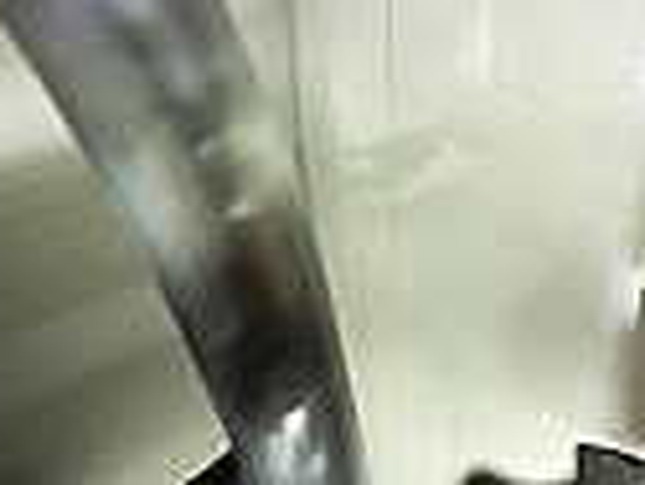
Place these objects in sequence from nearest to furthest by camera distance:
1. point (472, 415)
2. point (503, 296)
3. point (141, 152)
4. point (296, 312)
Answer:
point (141, 152) → point (296, 312) → point (503, 296) → point (472, 415)

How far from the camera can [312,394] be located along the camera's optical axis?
17.8 centimetres

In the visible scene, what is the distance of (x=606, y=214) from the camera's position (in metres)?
0.66

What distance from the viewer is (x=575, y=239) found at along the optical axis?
69.3 cm

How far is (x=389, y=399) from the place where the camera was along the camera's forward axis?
3.548ft

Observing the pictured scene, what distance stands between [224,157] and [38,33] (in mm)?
58

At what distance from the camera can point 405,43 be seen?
73.4 cm

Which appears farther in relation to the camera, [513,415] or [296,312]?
[513,415]

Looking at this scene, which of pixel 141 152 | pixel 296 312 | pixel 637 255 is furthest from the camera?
pixel 637 255

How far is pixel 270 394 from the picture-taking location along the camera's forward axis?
170 millimetres

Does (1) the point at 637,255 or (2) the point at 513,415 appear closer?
(1) the point at 637,255

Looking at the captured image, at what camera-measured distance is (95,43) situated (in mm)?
128

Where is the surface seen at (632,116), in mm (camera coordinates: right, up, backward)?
(415, 170, -599)

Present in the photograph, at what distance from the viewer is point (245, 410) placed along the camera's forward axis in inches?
6.80

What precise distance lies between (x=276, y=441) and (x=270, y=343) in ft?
0.15

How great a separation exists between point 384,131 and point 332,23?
19.6 centimetres

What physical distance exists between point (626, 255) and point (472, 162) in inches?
10.65

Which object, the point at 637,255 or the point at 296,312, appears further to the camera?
the point at 637,255

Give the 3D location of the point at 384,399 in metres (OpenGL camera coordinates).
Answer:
(0.146, -0.369, -1.084)

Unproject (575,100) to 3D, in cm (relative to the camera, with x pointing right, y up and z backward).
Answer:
(35.4, 19.9, -63.1)

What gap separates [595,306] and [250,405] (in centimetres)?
71.1

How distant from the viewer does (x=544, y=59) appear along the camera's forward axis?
63.7 cm

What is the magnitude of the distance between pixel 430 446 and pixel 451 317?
1.312ft
